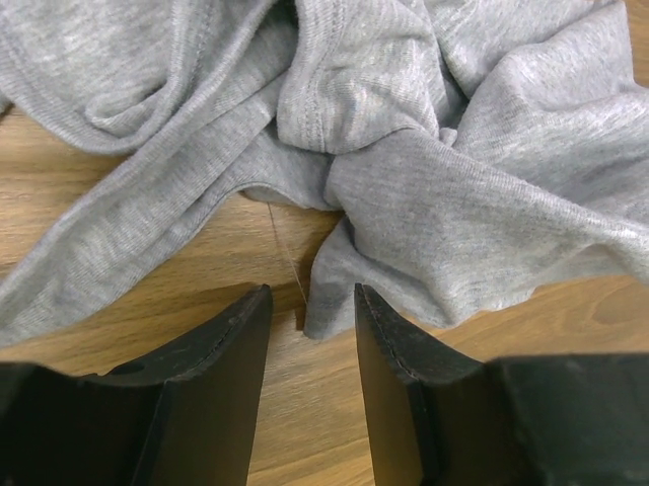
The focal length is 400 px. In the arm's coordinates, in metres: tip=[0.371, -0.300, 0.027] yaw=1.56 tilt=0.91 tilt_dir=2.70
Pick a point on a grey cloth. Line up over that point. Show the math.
Grey cloth: pixel (483, 124)
Spot straight below the gripper: (305, 289)
Error right in the picture ≈ 0.053 m
Error up in the picture ≈ 0.061 m
Picture right, in the arm's axes = (cos(yaw), sin(yaw)) = (cos(1.56), sin(1.56)) = (0.011, 1.000)
Picture up, in the arm's axes = (-sin(yaw), cos(yaw)) = (-1.000, 0.011)
Move = error right × picture right + error up × picture up = 0.053 × (0.011, 1.000) + 0.061 × (-1.000, 0.011) = (-0.060, 0.054) m
Goal = tip + move = (0.371, -0.300) + (-0.060, 0.054) = (0.311, -0.246) m
Distance to move = √((-0.060)² + 0.054²) = 0.081 m
Lined up before moving (within 0.02 m)? 0.081 ≥ 0.02, so no
